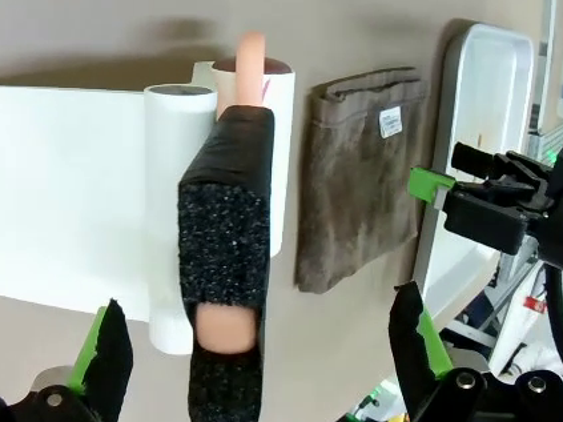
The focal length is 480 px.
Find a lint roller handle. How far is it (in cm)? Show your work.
Position in the image: (225, 241)
Opposite edges: (178, 232), (269, 235)
Apparent size = √((269 - 178)² + (235 - 232)²) = 91 px
Physical size ≈ 2.0 cm
Depth = focal length · physical size / apparent size = 480 · 2.0 / 91 = 10.5 cm
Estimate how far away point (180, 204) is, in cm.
10.7
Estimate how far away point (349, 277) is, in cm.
43.5
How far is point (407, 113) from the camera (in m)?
0.411
